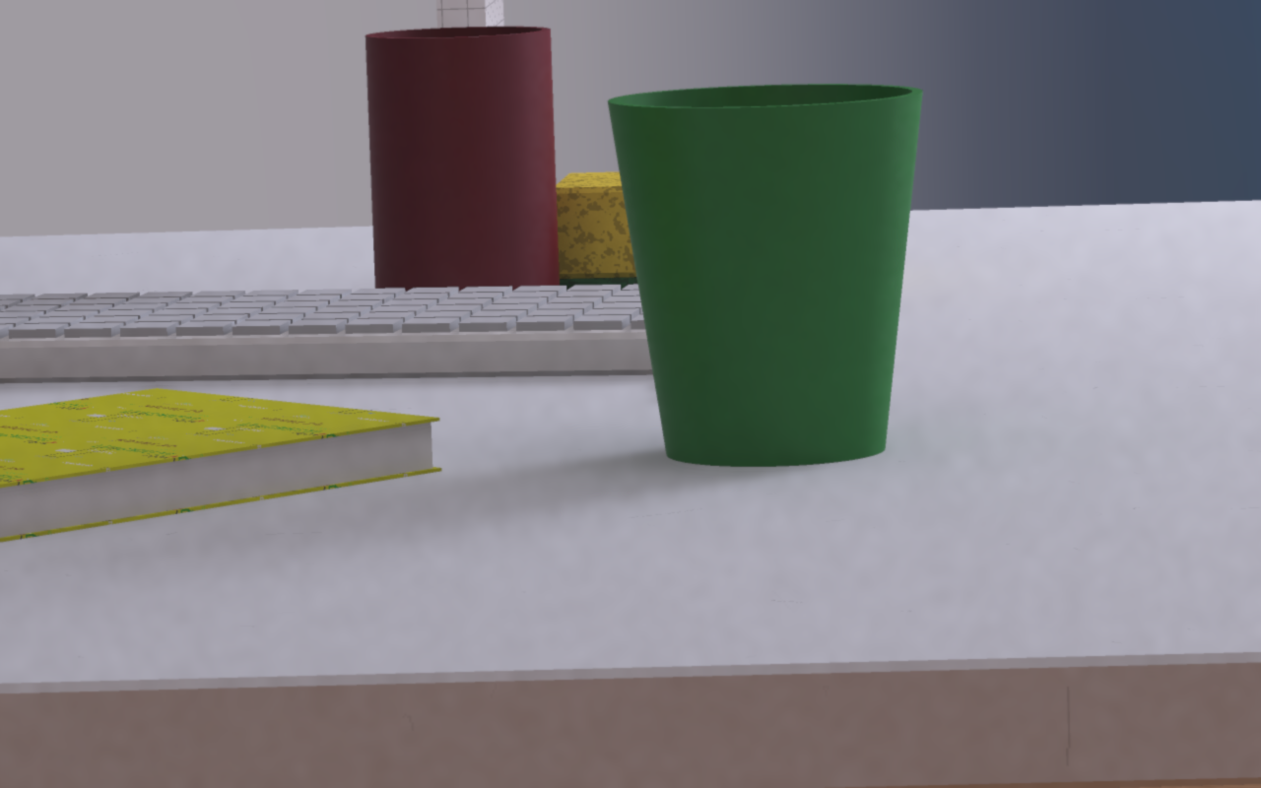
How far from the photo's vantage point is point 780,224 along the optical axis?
150.1 centimetres

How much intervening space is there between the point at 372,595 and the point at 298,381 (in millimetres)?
444

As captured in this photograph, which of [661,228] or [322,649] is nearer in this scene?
[322,649]

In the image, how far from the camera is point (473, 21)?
3.775 metres

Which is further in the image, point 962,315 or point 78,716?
point 962,315

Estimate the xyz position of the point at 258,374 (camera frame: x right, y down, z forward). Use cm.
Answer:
(-12.2, -0.6, 176.1)

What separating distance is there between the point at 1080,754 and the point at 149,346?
2.062 feet

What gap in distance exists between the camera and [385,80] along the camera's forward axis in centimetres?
193.8

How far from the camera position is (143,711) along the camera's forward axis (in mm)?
1209

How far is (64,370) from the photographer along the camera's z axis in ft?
5.812

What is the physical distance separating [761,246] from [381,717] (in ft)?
1.085

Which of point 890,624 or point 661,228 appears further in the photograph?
point 661,228

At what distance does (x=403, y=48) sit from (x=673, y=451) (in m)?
0.426

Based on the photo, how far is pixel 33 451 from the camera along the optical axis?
1.486 meters

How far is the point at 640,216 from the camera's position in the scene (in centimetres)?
152.4

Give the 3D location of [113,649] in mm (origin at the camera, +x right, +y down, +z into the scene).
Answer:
(-120, 59, 1251)

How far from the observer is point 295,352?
5.768ft
